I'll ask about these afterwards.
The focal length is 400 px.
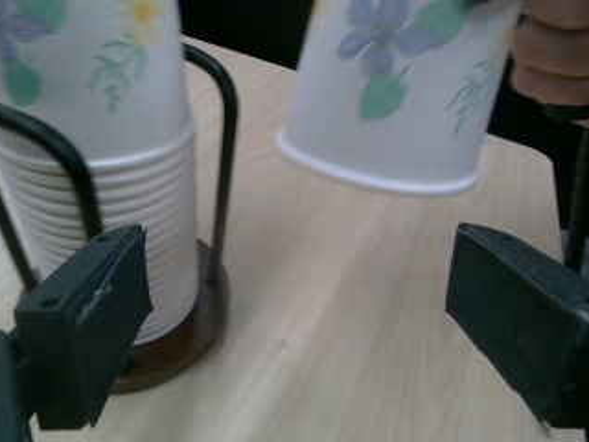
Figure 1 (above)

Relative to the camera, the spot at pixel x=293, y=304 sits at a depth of 0.24 metres.
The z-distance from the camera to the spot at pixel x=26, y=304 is 0.06 metres.
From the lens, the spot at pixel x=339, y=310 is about 0.24 metres away.
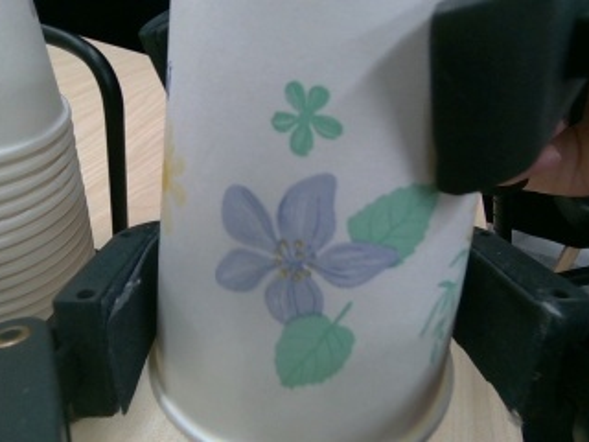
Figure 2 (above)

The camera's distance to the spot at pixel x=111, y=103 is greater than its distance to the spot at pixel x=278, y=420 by 0.06 metres.
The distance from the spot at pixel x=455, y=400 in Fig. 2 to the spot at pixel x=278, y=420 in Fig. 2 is 0.18 metres.
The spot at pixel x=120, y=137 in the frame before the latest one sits 0.12 metres from the camera.
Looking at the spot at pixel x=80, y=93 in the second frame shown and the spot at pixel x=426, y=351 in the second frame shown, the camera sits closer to the spot at pixel x=426, y=351 in the second frame shown.
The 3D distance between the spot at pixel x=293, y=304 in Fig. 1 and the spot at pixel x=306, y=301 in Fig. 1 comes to 0.01 metres.
